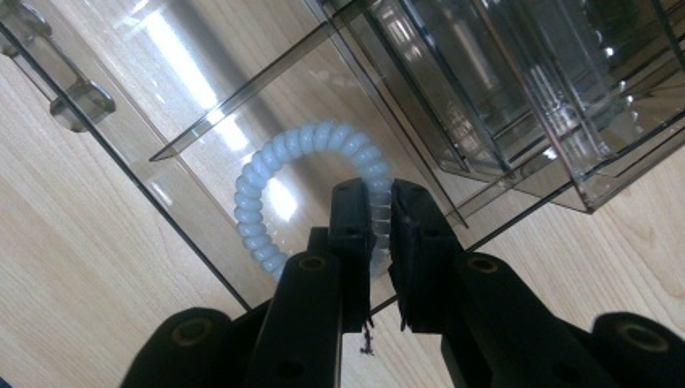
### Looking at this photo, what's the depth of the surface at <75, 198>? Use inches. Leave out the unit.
7

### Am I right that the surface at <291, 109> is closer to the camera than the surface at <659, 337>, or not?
no

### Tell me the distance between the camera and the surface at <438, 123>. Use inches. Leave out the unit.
7

